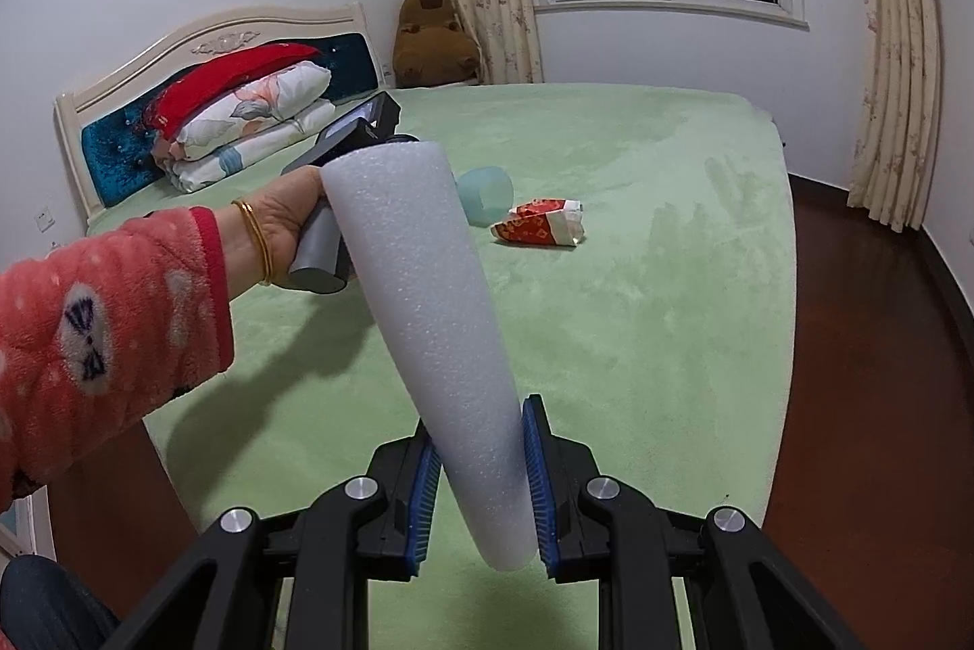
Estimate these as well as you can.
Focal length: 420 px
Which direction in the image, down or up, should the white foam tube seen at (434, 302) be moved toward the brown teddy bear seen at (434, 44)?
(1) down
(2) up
2
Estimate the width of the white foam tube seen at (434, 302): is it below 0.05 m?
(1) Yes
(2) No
1
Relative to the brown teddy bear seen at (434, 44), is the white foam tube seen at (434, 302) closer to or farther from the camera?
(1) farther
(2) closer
2
